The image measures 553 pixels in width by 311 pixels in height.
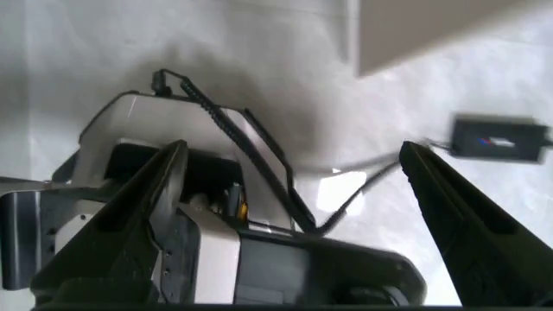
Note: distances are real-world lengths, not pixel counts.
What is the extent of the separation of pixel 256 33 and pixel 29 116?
0.721 m

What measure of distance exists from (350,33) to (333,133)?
255mm

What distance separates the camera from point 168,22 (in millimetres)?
724

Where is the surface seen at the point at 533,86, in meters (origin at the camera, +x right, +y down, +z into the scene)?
(0.650, -0.171, 0.706)

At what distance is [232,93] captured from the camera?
2.468ft

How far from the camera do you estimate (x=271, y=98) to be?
29.54 inches

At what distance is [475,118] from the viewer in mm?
714

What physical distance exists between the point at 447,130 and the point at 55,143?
112.7 centimetres

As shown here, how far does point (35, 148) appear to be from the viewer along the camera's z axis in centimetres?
86.6

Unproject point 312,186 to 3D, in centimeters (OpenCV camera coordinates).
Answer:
(10.6, 9.2, 81.9)

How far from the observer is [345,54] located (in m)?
0.706

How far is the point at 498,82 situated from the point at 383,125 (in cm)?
29.4

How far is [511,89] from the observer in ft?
2.306

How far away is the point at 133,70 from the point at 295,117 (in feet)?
1.498

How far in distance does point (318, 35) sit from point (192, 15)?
0.325m

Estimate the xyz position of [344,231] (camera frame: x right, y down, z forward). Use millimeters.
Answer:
(204, 228, 837)

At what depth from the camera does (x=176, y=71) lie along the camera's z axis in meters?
0.751

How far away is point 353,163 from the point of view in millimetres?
789
